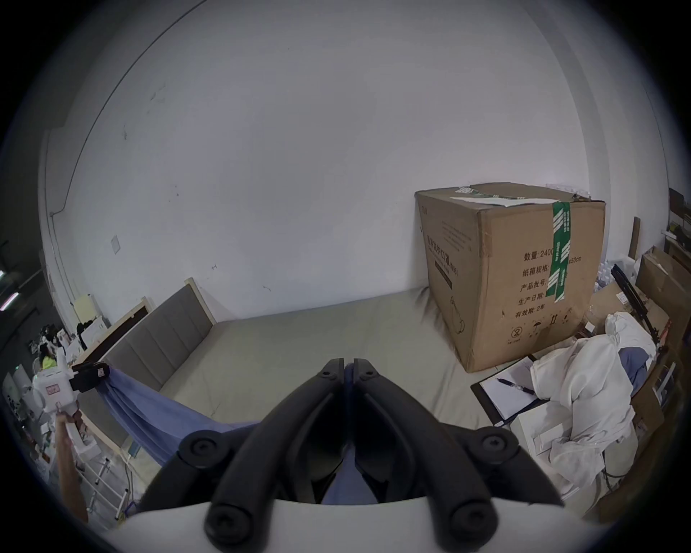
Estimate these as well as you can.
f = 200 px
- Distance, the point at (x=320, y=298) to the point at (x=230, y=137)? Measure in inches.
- 40.9 inches
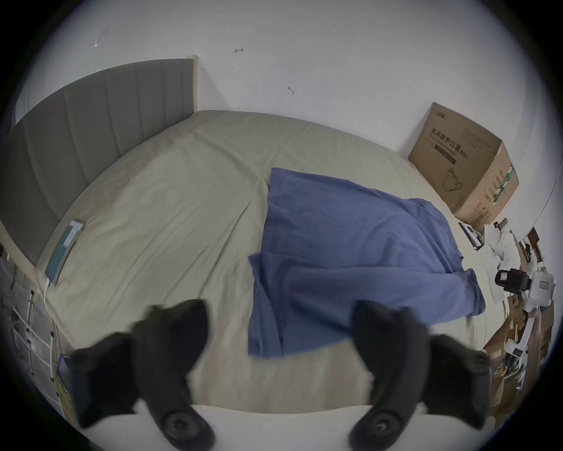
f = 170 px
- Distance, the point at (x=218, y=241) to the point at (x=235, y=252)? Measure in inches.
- 1.3 inches
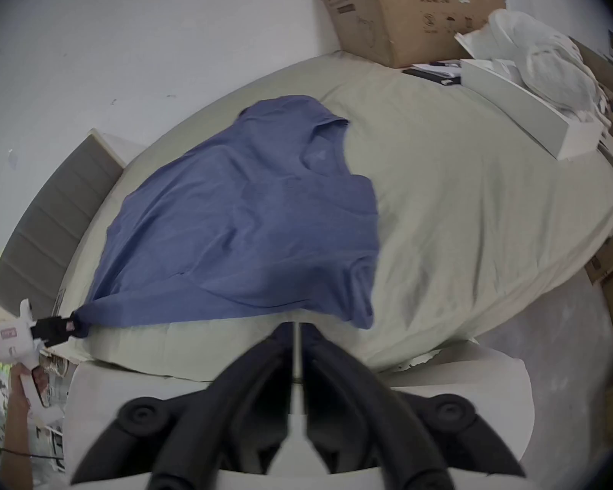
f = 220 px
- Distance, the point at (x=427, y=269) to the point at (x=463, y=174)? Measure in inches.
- 5.2 inches
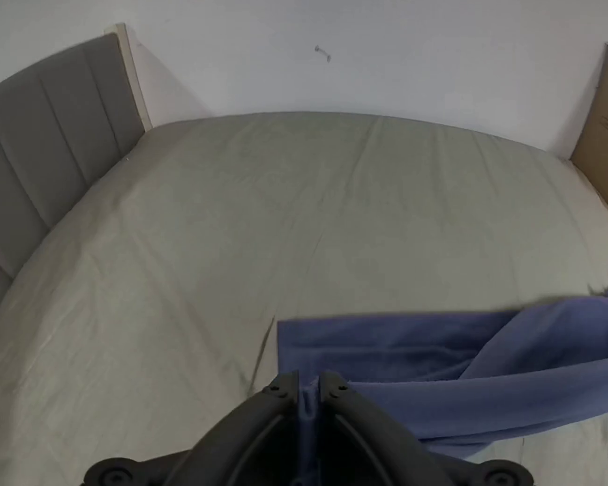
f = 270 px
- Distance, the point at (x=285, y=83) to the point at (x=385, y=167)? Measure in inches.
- 16.6 inches
